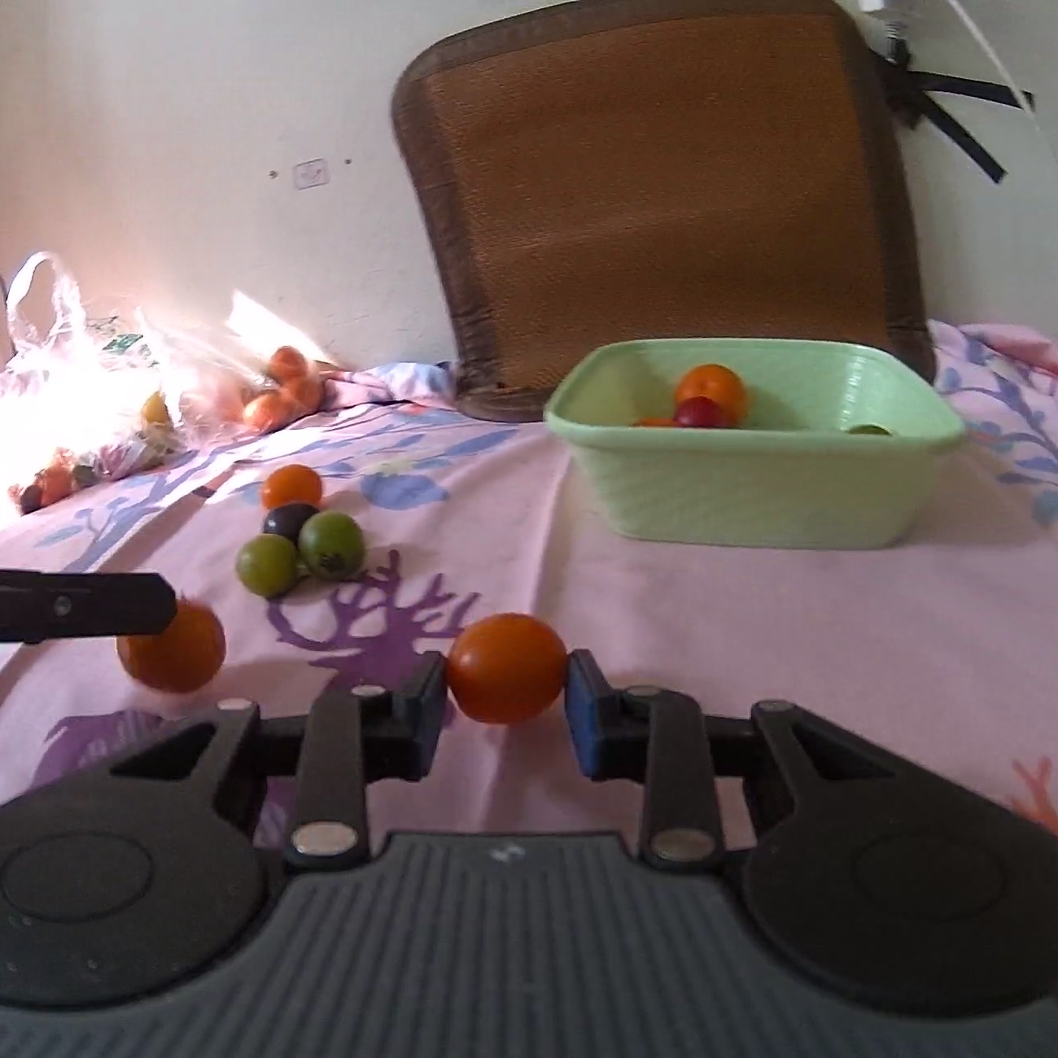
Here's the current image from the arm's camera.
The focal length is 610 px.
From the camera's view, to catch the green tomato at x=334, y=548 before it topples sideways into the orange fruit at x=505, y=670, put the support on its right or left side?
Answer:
right
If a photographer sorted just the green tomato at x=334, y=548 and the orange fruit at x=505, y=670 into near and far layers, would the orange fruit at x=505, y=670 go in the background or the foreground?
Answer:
the foreground
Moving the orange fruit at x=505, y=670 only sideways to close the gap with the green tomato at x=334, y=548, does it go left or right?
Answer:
left
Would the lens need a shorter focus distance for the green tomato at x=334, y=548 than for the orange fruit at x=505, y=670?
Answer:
no
